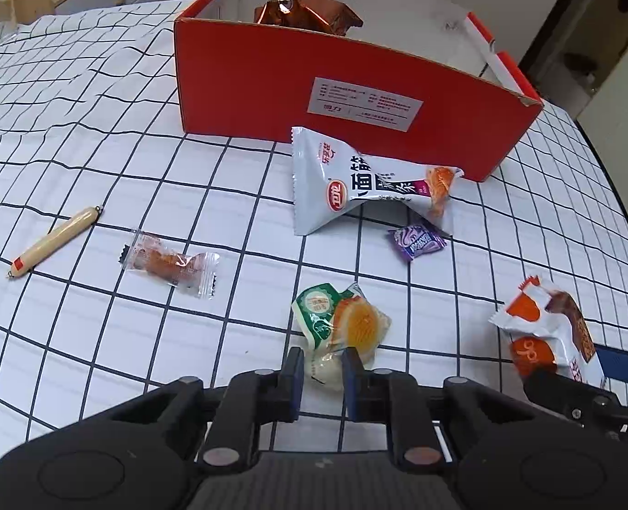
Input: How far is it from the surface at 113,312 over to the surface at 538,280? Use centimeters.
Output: 26.2 cm.
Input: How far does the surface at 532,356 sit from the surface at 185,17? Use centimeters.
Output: 29.6 cm.
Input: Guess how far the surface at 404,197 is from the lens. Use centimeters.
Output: 21.3 cm.
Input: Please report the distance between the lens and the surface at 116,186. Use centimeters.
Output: 22.9 cm.
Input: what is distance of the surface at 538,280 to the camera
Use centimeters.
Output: 17.7 cm.
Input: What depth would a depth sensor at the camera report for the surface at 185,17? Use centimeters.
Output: 18.2 cm.
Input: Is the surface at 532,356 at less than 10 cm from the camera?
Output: No.
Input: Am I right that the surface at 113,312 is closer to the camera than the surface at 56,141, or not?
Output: Yes.
